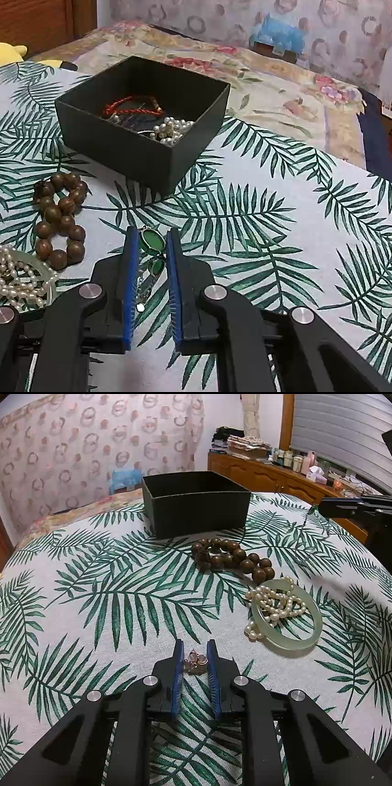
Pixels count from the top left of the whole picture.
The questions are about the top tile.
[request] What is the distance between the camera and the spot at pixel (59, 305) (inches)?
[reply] About 2.7 inches.
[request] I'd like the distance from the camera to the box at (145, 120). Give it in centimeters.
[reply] I'd estimate 30.8 centimeters.
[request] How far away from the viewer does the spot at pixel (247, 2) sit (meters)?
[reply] Maybe 1.616 meters.
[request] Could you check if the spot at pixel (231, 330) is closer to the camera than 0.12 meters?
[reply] Yes
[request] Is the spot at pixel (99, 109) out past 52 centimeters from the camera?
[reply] No
